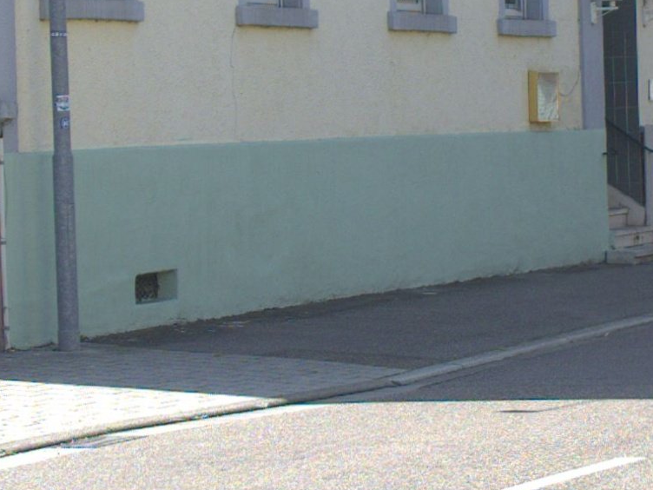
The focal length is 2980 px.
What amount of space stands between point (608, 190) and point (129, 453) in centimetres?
1411

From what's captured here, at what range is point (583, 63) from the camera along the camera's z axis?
27.4 metres

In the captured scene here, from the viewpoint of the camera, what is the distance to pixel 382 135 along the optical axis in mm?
23551

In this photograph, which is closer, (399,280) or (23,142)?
(23,142)

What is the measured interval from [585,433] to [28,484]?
2.72 m

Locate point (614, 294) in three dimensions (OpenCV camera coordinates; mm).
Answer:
(2314, 389, 23997)

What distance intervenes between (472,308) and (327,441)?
836 centimetres

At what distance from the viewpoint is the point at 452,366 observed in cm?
1826

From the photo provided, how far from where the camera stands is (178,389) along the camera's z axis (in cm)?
1689

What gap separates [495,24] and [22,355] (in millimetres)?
8268

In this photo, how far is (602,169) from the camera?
90.8 ft

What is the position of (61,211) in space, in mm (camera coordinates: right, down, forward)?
(-1710, -215, 19123)

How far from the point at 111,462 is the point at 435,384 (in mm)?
4003

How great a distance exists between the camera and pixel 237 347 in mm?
19253

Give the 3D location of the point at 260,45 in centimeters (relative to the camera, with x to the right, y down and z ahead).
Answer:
(-48, -144, 2169)

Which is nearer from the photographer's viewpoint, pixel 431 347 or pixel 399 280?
pixel 431 347

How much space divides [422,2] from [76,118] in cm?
585

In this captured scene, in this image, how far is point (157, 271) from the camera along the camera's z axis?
20.2 meters

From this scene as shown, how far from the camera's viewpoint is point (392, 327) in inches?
817

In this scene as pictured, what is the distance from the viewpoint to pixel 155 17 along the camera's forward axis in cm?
2017
